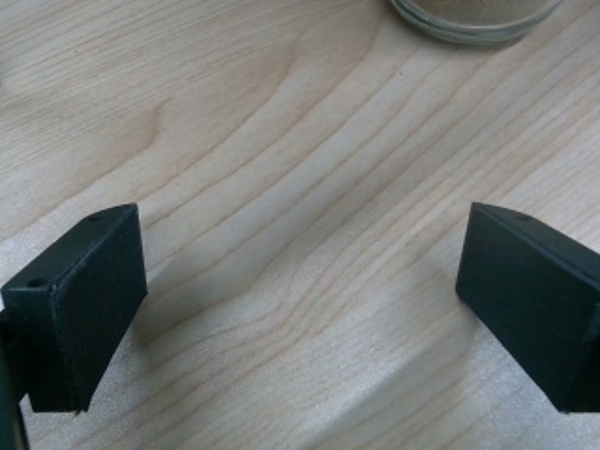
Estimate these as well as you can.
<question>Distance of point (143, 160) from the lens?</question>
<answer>Looking through the camera, point (143, 160) is about 14.2 centimeters away.</answer>
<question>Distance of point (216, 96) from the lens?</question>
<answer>Looking through the camera, point (216, 96) is about 15.6 centimeters away.</answer>
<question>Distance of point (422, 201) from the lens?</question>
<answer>Looking through the camera, point (422, 201) is about 14.6 centimeters away.</answer>
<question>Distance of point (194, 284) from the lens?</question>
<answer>Looking through the camera, point (194, 284) is about 13.0 centimeters away.</answer>
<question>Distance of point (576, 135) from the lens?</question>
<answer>Looking through the camera, point (576, 135) is about 15.9 centimeters away.</answer>
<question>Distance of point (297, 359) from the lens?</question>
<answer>Looking through the camera, point (297, 359) is about 12.5 centimeters away.</answer>
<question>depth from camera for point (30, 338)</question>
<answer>In this image, the depth of point (30, 338) is roughly 5.7 centimeters.</answer>
